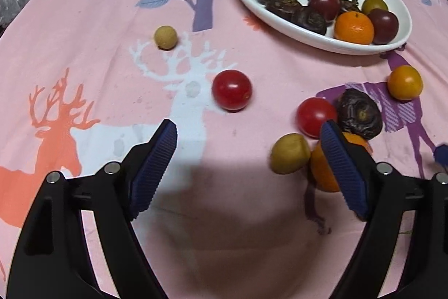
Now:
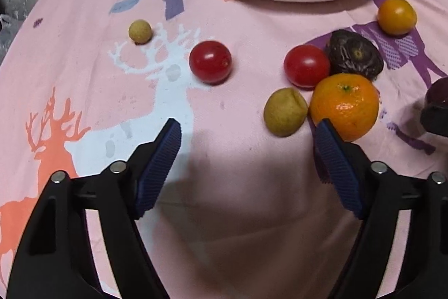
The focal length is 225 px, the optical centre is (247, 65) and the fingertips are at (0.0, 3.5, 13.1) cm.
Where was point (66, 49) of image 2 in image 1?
[85, 30]
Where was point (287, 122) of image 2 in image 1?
[292, 164]
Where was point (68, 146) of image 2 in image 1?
[74, 133]
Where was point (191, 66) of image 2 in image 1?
[213, 89]
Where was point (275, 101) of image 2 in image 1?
[286, 145]
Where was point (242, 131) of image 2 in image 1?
[248, 160]
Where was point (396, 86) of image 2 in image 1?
[388, 148]
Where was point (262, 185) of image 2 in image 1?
[256, 209]
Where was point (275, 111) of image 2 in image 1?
[284, 153]
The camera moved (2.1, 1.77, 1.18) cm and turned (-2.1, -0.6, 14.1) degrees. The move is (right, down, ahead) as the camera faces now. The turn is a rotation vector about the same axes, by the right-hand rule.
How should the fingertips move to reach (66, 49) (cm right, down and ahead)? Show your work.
In image 1: (85, 30)
Lens distortion: too large to triangulate
Depth ≈ 20.4 cm
Right of the camera ≈ -21.7 cm
Down from the camera ≈ -1.9 cm
Offset = (right, down, depth) − fingertips = (-21.7, -1.9, 20.4) − (0.0, 3.5, 13.1) = (-21.7, -5.4, 7.3) cm
Between the fingers? no
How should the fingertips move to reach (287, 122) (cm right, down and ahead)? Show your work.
In image 1: (292, 164)
Lens distortion: too large to triangulate
Depth ≈ 12.1 cm
Right of the camera = (x − centre x) × depth ÷ focal length = (287 − 247) × 12.1 ÷ 225 = 2.2 cm
Down from the camera = (y − centre y) × depth ÷ focal length = (122 − 65) × 12.1 ÷ 225 = 3.1 cm
Offset = (right, down, depth) − fingertips = (2.2, 3.1, 12.1) − (0.0, 3.5, 13.1) = (2.2, -0.4, -1.0) cm
Between the fingers? maybe
